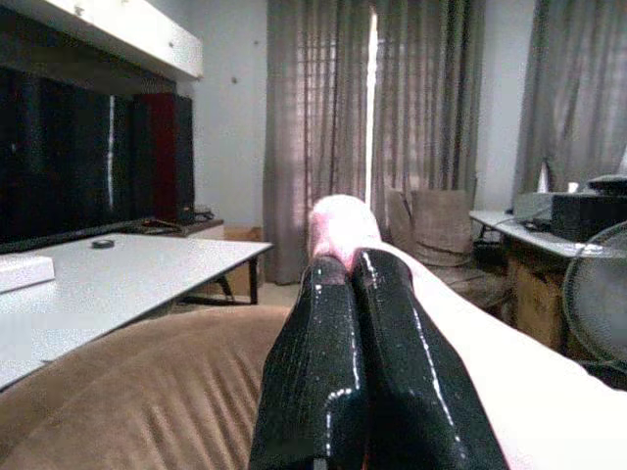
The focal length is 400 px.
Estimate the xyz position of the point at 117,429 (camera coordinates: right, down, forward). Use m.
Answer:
(-0.257, 0.253, 0.515)

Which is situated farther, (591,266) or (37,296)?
(591,266)

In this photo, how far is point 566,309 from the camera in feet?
3.950

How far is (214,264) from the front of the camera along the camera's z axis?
1.132 meters

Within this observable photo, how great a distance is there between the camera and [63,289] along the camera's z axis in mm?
902

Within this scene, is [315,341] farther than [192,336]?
No

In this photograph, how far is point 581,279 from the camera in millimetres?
1197

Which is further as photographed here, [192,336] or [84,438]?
[192,336]

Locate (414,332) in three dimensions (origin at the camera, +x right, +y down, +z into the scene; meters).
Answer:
(0.016, 0.016, 0.065)

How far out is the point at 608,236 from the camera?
115.7 cm

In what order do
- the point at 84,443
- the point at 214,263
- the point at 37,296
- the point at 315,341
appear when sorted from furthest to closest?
the point at 214,263
the point at 37,296
the point at 84,443
the point at 315,341

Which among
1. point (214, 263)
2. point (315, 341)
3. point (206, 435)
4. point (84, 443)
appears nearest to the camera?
point (315, 341)

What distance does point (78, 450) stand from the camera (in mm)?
471

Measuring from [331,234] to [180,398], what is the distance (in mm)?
596

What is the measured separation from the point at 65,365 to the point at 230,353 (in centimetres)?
24.8

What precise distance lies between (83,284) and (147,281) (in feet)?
0.463

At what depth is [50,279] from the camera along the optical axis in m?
0.975

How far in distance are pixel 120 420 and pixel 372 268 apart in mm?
568

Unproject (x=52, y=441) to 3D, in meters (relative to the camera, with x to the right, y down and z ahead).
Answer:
(-0.303, 0.239, 0.460)

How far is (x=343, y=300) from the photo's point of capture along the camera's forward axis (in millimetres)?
73

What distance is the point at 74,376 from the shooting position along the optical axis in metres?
0.534

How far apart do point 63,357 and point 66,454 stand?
0.147 metres

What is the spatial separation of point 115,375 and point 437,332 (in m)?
0.604
